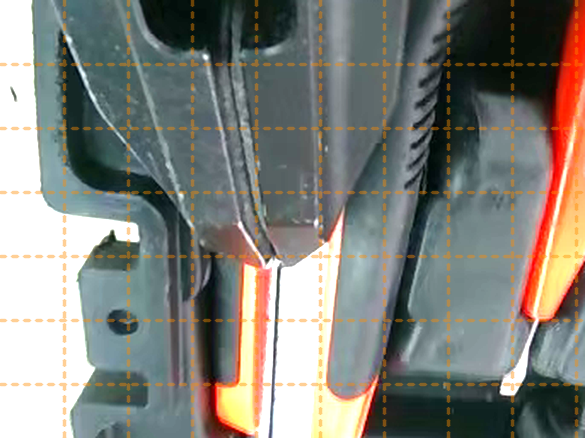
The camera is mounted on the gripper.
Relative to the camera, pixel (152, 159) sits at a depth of 8 cm.
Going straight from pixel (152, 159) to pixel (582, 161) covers 6 cm.
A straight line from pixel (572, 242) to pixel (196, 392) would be 7 cm long.
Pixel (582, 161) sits 9 cm from the camera.
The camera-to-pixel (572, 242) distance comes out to 10 cm.
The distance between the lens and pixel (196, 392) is 11 cm.
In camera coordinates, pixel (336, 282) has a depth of 10 cm.
